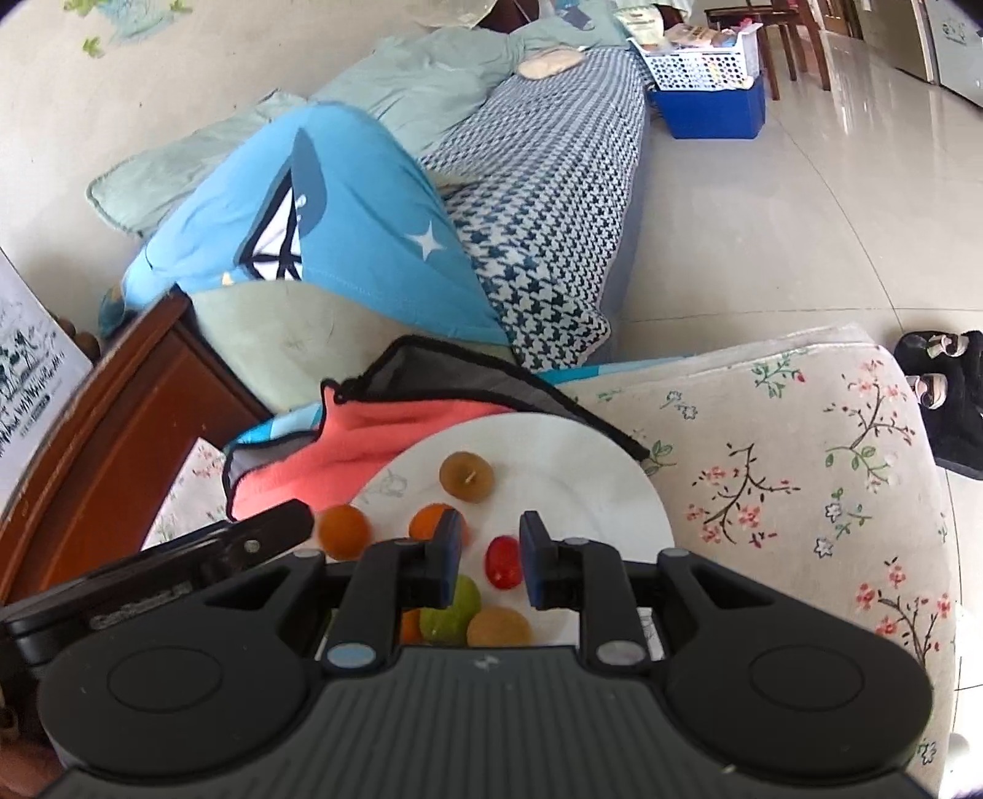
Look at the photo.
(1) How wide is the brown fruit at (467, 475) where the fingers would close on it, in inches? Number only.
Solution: 1.2
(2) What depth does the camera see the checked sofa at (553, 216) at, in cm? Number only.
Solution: 49.4
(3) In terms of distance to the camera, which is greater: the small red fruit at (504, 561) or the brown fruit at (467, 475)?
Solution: brown fruit
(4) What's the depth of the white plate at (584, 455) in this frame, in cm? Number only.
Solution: 22.5
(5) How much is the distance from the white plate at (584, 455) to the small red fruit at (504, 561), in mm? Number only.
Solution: 66
